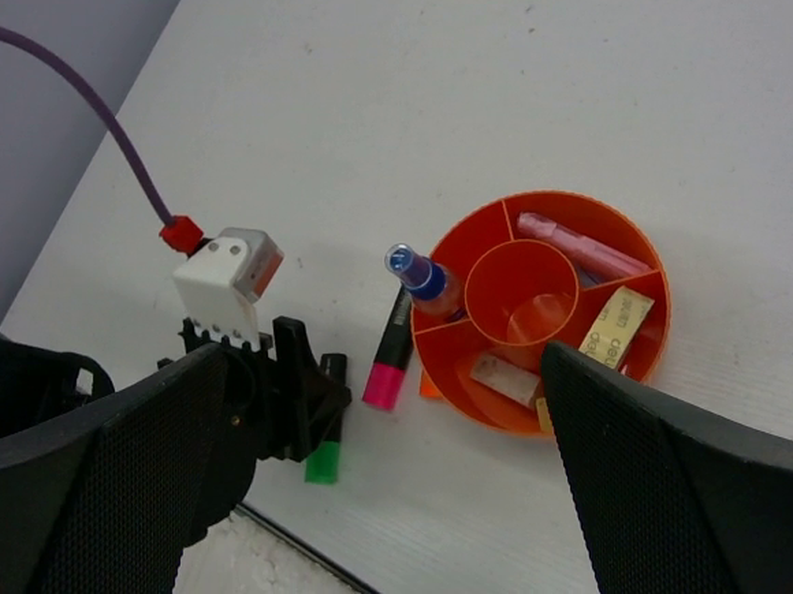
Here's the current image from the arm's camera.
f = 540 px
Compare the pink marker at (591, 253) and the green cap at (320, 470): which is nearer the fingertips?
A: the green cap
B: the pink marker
B: the pink marker
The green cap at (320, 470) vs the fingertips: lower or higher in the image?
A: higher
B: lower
B: lower
